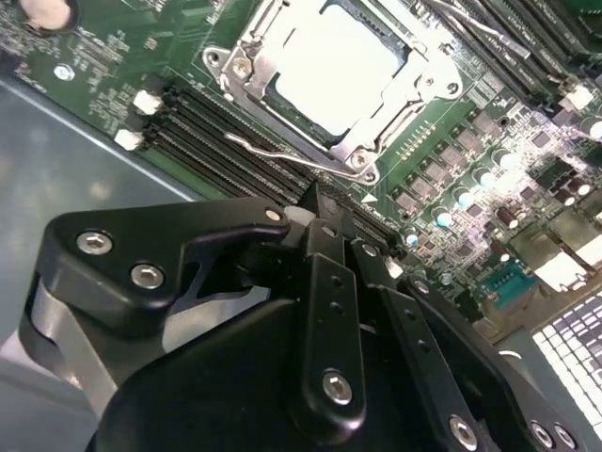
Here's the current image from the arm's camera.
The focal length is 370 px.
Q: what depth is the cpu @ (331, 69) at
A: I'd estimate 16.1 cm.
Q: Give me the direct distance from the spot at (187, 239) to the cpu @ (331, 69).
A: Best guess: 11.0 cm.
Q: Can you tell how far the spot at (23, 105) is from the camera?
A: Its depth is about 17.1 cm.
